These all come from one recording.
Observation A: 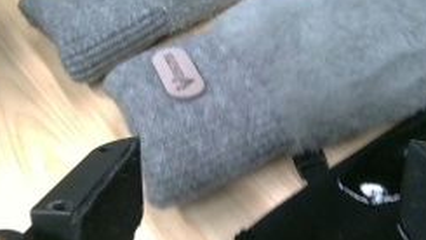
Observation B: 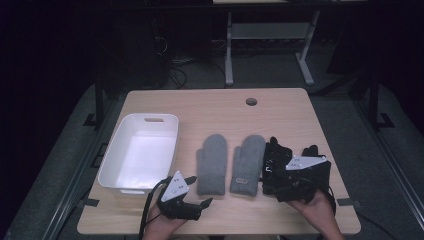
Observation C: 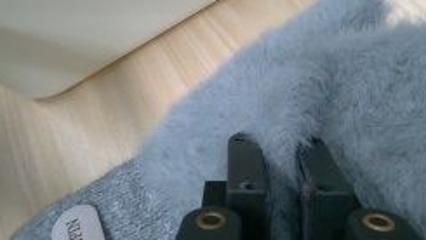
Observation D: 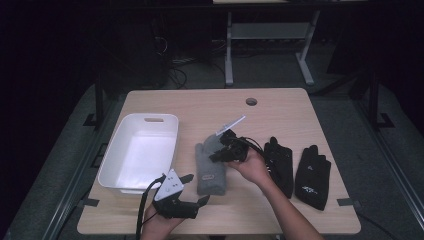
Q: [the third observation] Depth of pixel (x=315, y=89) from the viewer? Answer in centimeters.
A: 9.7
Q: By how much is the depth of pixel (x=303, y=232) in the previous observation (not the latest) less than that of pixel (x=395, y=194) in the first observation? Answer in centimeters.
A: 6.0
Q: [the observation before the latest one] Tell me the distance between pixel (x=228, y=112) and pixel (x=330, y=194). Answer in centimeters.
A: 4.2
